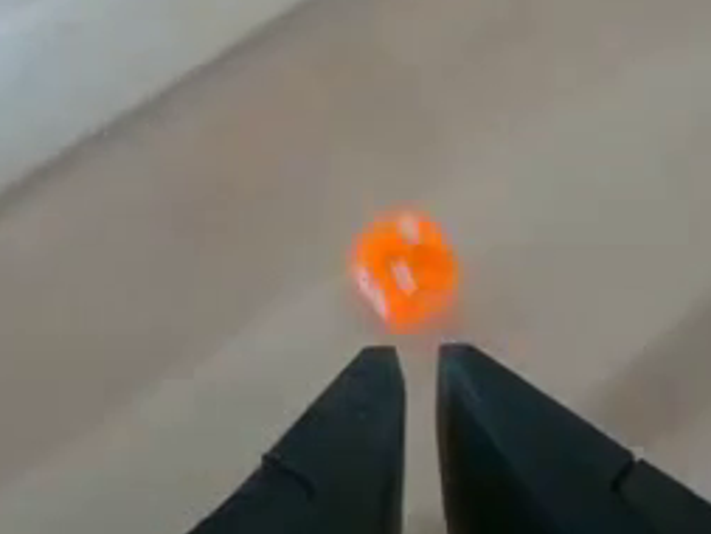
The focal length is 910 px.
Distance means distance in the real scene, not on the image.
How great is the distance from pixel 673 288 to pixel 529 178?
33mm

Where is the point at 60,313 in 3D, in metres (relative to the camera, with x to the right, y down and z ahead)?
(-0.052, 0.008, 0.160)

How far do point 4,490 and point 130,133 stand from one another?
0.227ft

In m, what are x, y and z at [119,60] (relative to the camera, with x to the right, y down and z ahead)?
(-0.048, -0.042, 0.182)

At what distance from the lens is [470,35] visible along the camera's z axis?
0.186m

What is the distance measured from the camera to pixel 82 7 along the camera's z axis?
0.614 feet

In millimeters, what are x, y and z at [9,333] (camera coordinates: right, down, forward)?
(-61, 11, 159)

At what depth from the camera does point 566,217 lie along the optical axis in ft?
0.555

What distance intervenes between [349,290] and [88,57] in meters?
0.074

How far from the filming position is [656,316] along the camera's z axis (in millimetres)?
162

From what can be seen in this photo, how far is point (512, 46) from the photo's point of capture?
185 millimetres

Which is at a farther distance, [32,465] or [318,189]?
[318,189]

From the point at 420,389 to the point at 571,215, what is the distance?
4.4 cm

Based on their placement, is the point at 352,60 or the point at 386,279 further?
the point at 352,60

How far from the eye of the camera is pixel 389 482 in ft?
0.235

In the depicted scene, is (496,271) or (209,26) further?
(209,26)

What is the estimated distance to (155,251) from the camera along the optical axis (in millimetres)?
165

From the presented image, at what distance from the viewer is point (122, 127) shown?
0.175m

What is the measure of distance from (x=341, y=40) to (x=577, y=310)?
0.072m

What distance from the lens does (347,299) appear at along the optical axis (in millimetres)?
162

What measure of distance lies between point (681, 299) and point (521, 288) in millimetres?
28
